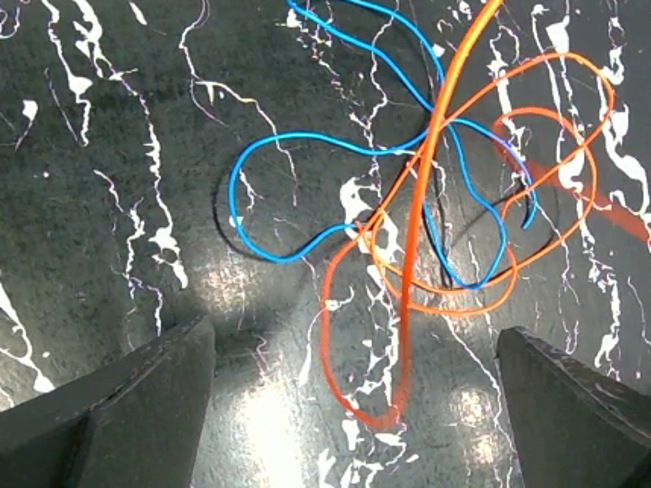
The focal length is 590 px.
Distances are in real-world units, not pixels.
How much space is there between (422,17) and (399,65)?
0.030 metres

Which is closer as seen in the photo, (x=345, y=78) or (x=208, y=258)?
(x=208, y=258)

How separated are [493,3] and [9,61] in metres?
0.228

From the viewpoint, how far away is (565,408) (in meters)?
0.103

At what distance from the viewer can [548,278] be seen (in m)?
0.314

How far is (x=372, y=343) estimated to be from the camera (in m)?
0.279

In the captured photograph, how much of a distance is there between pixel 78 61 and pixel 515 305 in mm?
234

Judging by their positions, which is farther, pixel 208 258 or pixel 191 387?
pixel 208 258

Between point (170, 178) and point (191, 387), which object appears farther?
point (170, 178)

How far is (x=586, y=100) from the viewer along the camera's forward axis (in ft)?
1.082

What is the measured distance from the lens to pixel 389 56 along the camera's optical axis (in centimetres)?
29.2

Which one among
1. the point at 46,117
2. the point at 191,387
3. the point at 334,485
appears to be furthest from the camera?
the point at 334,485

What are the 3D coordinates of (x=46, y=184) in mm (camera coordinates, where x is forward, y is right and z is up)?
(240, -109, 23)

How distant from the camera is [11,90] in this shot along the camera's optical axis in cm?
23.8

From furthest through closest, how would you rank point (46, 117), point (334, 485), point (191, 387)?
point (334, 485) > point (46, 117) > point (191, 387)

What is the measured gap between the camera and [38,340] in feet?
0.772

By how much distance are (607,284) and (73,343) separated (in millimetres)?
276

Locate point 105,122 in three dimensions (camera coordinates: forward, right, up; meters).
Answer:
(0.249, -0.089, 0.050)

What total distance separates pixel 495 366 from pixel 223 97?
0.614 ft

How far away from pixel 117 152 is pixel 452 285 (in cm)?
16.7

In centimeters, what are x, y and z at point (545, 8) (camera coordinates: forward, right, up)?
(32.5, 12.3, 13.2)

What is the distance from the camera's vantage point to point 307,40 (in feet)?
0.914

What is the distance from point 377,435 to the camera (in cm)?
27.7
